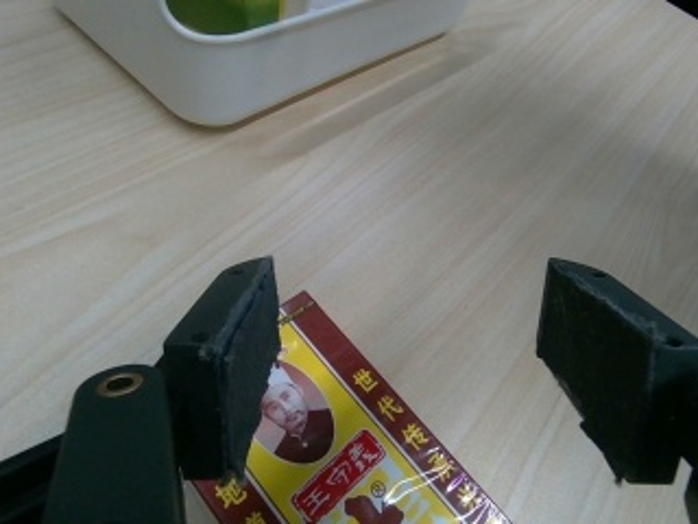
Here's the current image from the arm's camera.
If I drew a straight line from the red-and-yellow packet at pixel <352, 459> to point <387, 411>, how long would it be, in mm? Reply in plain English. The vector from the red-and-yellow packet at pixel <352, 459> to point <387, 411> has a length of 18 mm.
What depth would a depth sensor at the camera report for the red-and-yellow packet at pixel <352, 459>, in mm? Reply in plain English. The distance between the camera and the red-and-yellow packet at pixel <352, 459> comes out to 130 mm.
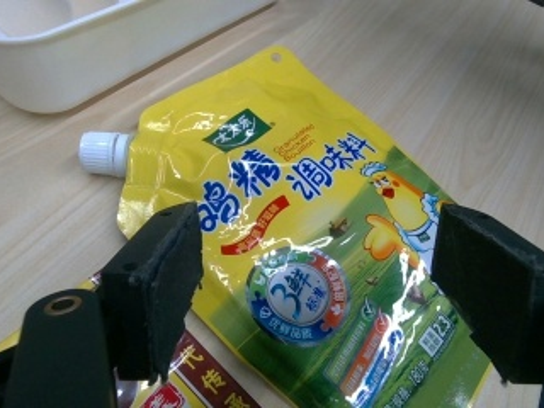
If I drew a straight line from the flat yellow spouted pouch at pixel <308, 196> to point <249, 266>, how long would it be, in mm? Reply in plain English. The vector from the flat yellow spouted pouch at pixel <308, 196> to point <249, 266> has a length of 43 mm.
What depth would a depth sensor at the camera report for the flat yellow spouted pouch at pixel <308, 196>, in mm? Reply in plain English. The distance between the camera and the flat yellow spouted pouch at pixel <308, 196> comes out to 173 mm.
